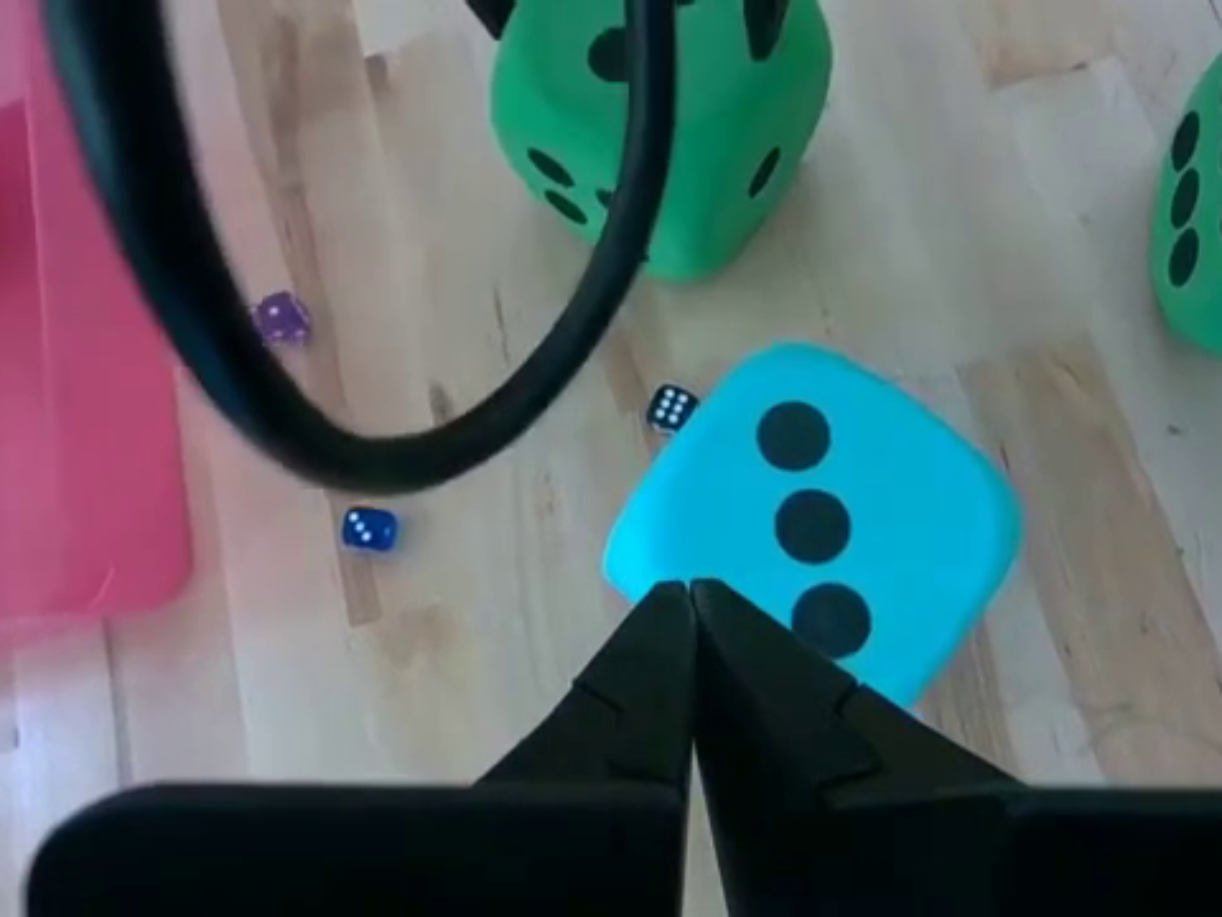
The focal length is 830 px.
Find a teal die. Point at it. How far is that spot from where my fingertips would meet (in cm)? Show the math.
Where the fingertips would meet: pixel (692, 610), depth ≈ 11.0 cm
Teal die: pixel (815, 520), depth ≈ 18.7 cm
Ahead = object depth - fingertip depth = 18.7 - 11.0 = 7.7 cm
Right of the fingertips ≈ 3.5 cm
Down from the fingertips ≈ -0.7 cm
Straight-line distance = sqrt(ahead^2 + right^2 + down^2) = sqrt(7.7^2 + 3.5^2 + (-0.7)^2) = 8.5 cm
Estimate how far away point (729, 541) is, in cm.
18.9
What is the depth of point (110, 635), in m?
0.30
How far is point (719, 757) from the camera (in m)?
0.09
